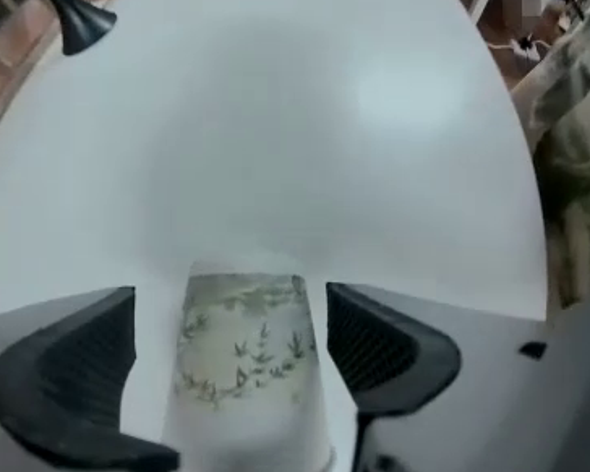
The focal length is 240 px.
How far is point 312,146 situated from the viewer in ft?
0.52

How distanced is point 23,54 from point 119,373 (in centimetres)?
45.2

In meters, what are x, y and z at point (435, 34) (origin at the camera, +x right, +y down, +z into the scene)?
(0.153, -0.182, 0.185)

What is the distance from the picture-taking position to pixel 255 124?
0.531 ft

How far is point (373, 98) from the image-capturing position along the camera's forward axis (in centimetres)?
16.8

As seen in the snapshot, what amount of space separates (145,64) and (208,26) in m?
0.08

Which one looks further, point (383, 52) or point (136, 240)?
point (383, 52)

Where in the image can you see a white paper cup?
[243,375]

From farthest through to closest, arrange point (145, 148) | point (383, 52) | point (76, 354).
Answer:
point (383, 52)
point (145, 148)
point (76, 354)

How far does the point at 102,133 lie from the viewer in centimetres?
15.8

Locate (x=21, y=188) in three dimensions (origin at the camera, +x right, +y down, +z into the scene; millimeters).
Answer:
(-265, -29, 145)

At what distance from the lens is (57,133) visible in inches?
6.16

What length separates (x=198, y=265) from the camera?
14.4 centimetres

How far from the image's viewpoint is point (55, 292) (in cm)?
13.5

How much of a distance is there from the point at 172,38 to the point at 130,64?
55 millimetres

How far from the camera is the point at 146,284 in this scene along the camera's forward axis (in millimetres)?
141

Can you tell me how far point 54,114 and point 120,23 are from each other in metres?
0.16

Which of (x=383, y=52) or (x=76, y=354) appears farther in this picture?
(x=383, y=52)
